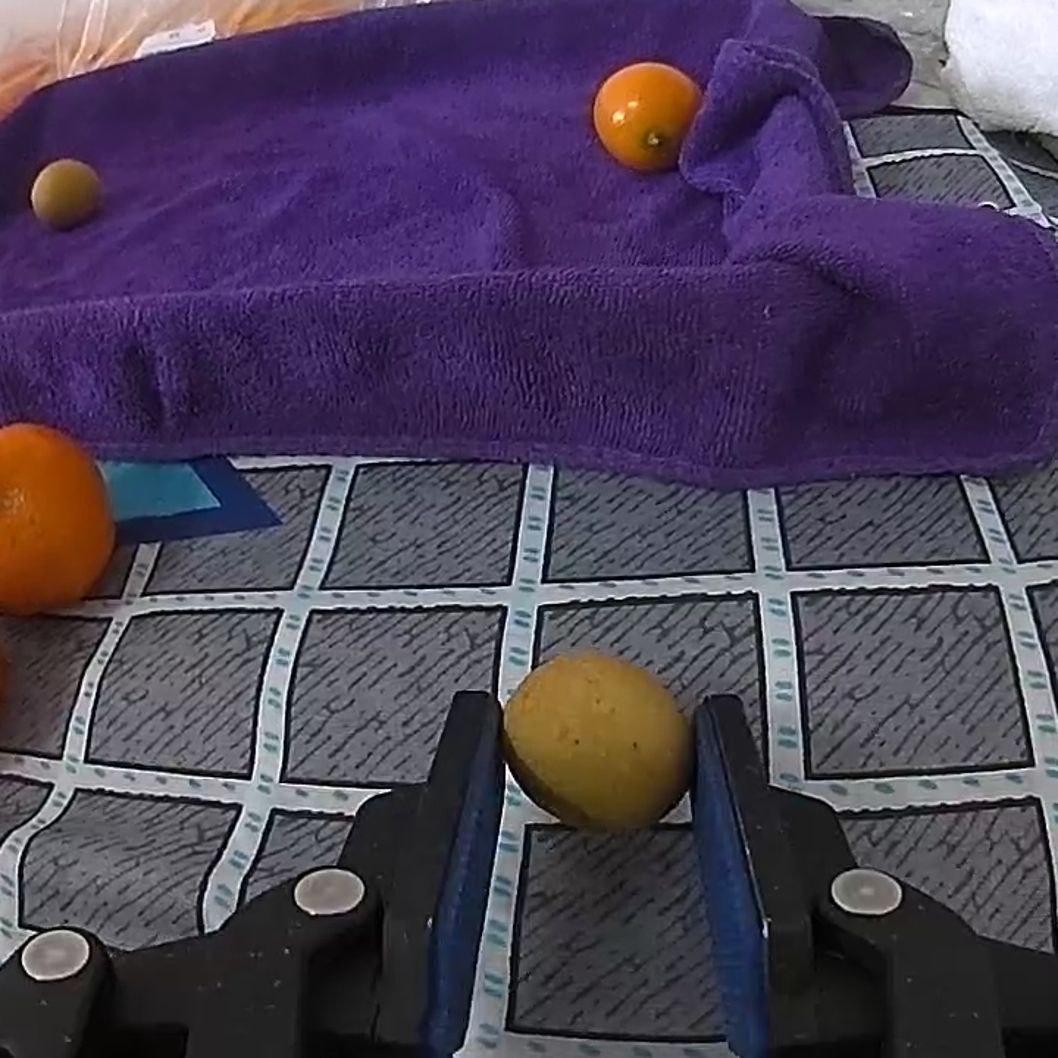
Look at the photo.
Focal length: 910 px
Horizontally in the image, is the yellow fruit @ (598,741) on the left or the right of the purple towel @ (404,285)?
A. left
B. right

B

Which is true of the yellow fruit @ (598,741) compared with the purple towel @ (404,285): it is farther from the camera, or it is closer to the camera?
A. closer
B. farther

A

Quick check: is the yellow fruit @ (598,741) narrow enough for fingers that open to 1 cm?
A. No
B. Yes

A

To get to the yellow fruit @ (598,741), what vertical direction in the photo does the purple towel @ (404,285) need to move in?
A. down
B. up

A

